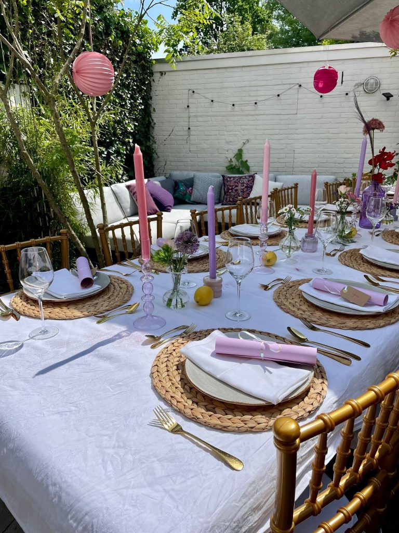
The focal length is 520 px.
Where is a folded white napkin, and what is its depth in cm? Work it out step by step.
Location: (246, 371)
Endpoints: (180, 349), (297, 386)
Size in pixels = √((297 − 180)² + (386 − 349)²) = 123 px
Physical size ≈ 26.2 cm
Distance = focal length × physical size / size in pixels = 520 × 26.2 / 123 = 110.8 cm
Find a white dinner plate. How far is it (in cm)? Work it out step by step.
Location: (229, 391)
Endpoints: (188, 380), (307, 389)
Size in pixels = √((307 − 188)² + (389 − 380)²) = 119 px
Physical size ≈ 24.8 cm
Distance = focal length × physical size / size in pixels = 520 × 24.8 / 119 = 108.4 cm
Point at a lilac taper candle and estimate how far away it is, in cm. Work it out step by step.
Location: (211, 233)
Endpoints: (211, 185), (212, 279)
Size in pixels = √((212 − 211)² + (279 − 185)²) = 94 px
Physical size ≈ 26.7 cm
Distance = focal length × physical size / size in pixels = 520 × 26.7 / 94 = 147.7 cm
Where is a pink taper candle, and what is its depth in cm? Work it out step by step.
Location: (141, 203)
Endpoints: (137, 144), (146, 259)
Size in pixels = √((146 − 137)² + (259 − 144)²) = 115 px
Physical size ≈ 28.9 cm
Distance = focal length × physical size / size in pixels = 520 × 28.9 / 115 = 130.7 cm
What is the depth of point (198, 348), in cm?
117.7
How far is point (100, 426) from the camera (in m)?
1.00
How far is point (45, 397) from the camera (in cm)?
108.1
